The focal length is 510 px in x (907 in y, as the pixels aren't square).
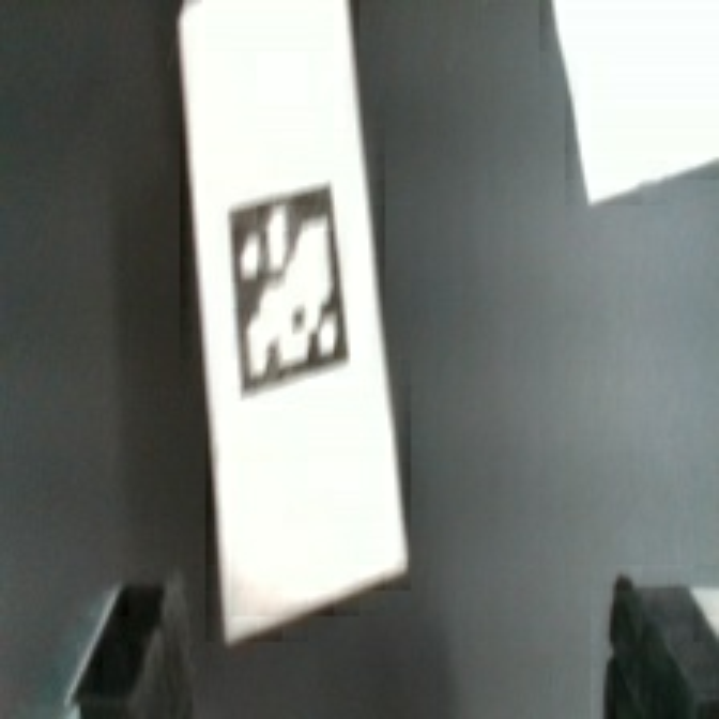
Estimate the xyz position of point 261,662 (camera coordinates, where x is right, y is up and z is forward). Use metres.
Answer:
(-0.023, -0.038, 0.111)

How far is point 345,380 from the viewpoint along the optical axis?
0.086 meters

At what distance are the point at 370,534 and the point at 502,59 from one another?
0.289 ft

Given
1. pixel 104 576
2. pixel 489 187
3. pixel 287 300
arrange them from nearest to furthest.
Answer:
pixel 287 300
pixel 104 576
pixel 489 187

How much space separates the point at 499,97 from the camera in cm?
13.4

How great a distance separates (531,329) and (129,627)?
0.096 meters

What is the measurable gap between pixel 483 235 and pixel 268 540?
0.243ft

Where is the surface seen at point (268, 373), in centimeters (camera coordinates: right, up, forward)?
(-1.6, -0.2, 8.5)

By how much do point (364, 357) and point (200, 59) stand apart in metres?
0.043

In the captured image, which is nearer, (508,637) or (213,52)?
(213,52)

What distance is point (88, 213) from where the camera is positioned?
0.119 m

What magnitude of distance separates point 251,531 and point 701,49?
0.474 ft

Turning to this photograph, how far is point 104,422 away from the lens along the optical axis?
0.374 ft

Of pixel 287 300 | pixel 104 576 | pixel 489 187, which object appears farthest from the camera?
pixel 489 187

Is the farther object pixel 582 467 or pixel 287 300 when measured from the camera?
pixel 582 467

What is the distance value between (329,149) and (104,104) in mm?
65

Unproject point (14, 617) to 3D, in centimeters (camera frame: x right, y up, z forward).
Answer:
(-7.4, -3.1, 10.7)

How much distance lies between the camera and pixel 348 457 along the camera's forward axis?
0.277ft

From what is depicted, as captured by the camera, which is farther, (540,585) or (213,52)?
(540,585)

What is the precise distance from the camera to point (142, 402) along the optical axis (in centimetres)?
11.5

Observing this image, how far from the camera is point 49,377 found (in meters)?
0.114

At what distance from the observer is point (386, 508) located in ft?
0.274

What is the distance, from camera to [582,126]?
13.6cm
